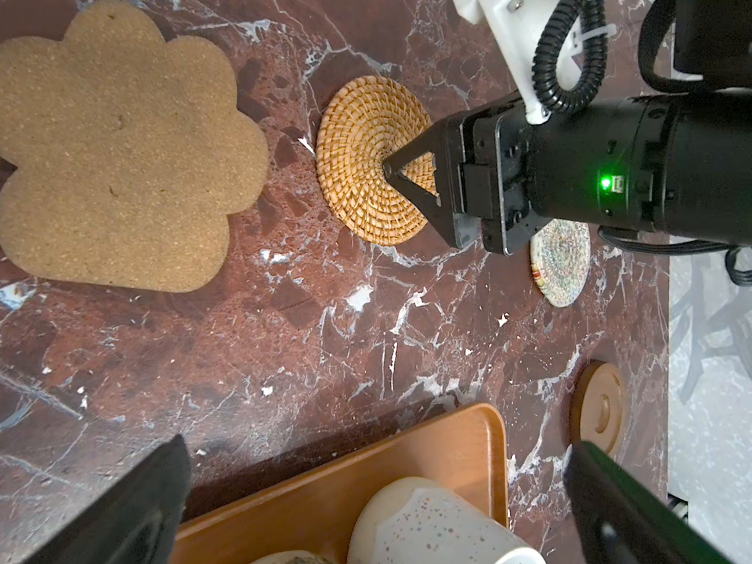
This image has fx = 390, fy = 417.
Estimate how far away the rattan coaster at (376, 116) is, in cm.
24.5
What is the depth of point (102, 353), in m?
0.18
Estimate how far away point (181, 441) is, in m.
0.09
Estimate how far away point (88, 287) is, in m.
0.18
